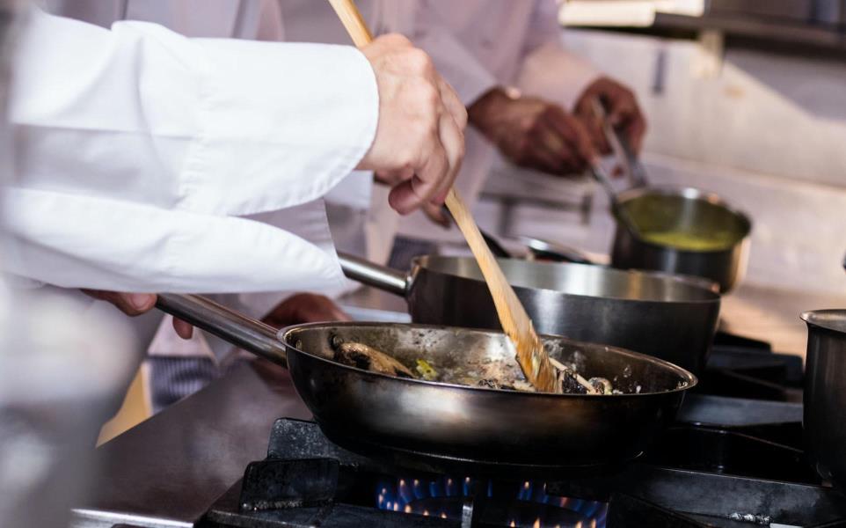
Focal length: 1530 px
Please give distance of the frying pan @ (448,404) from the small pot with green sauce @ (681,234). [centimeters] 99.0 centimeters
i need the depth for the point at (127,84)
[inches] 35.2 inches
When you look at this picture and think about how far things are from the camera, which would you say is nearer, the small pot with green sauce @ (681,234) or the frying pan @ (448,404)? The frying pan
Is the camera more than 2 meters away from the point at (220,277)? No
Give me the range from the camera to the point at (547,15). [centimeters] 231.2 centimeters
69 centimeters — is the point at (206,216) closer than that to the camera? No
